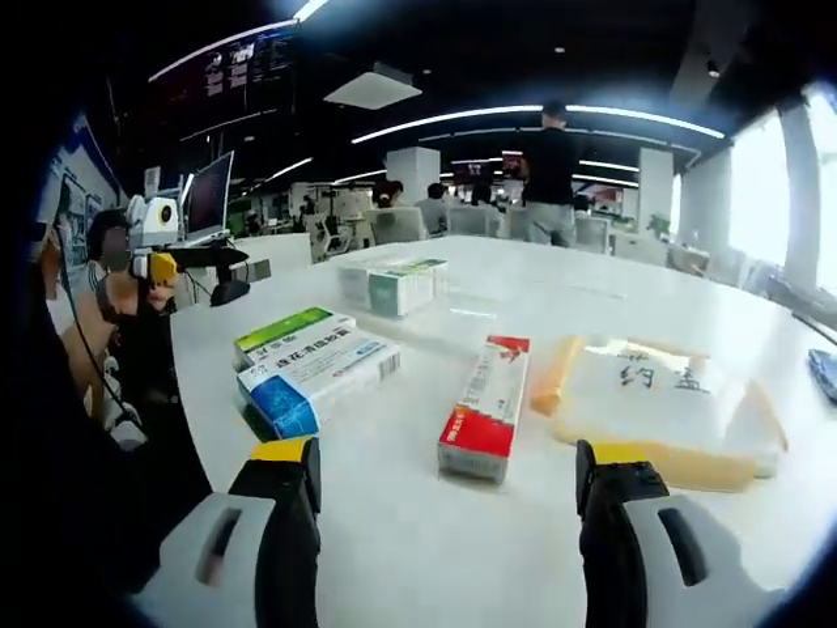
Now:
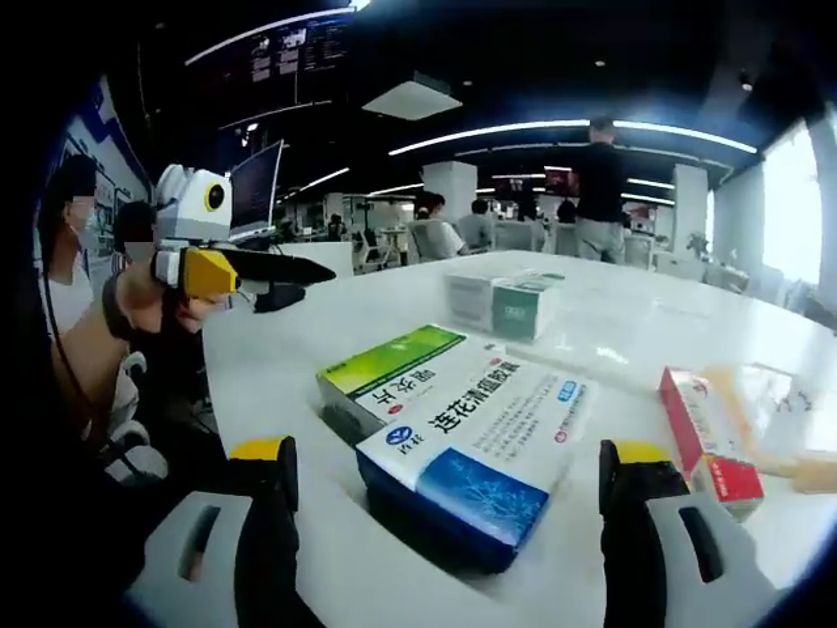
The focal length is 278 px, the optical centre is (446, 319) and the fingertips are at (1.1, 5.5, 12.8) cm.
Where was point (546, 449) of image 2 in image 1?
[324, 379]
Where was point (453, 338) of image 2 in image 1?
[323, 315]
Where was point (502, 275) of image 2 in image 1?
[385, 264]
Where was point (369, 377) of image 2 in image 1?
[259, 341]
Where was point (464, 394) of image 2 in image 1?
[303, 348]
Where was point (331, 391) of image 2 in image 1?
[239, 351]
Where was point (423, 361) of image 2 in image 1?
[295, 331]
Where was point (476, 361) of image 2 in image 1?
[325, 329]
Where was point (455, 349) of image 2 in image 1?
[319, 323]
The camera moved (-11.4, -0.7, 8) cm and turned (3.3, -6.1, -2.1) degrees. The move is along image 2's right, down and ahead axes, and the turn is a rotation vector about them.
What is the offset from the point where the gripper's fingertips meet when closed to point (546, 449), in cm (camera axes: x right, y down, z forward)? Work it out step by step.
Match in image 1: (324, 379)
Lens distortion: too large to triangulate
Depth by eye ≈ 10.8 cm
Right of the camera ≈ 4.4 cm
Down from the camera ≈ 5.8 cm
Offset = (right, down, depth) - fingertips = (4.4, 5.8, 10.8) - (1.1, 5.5, 12.8) = (3.3, 0.3, -2.0) cm
Between the fingers? maybe
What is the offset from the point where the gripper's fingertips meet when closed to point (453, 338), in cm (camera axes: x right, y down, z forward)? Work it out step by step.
Match in image 1: (323, 315)
Lens distortion: too large to triangulate
Depth by eye ≈ 22.9 cm
Right of the camera = (x - centre x) · depth / focal length = (453 - 446) · 22.9 / 278 = 0.6 cm
Down from the camera = (y - centre y) · depth / focal length = (338 - 319) · 22.9 / 278 = 1.6 cm
Offset = (right, down, depth) - fingertips = (0.6, 1.6, 22.9) - (1.1, 5.5, 12.8) = (-0.5, -3.9, 10.1) cm
Between the fingers? no
